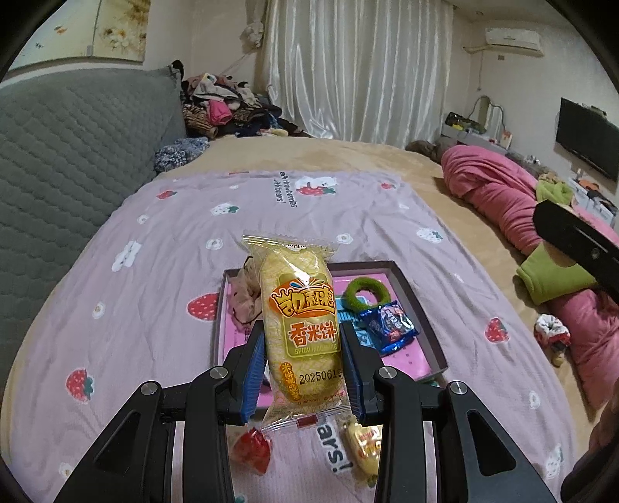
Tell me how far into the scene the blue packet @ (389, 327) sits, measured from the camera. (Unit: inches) Maybe 12.4 inches.
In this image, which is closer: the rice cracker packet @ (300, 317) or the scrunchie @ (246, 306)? the rice cracker packet
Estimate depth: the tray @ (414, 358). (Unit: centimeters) That's 30.2 centimeters.
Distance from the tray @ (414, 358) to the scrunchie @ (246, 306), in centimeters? Looks like 25.8 centimeters.
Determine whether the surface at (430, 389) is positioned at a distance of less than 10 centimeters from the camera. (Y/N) Y
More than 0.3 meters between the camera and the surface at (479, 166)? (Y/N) Y
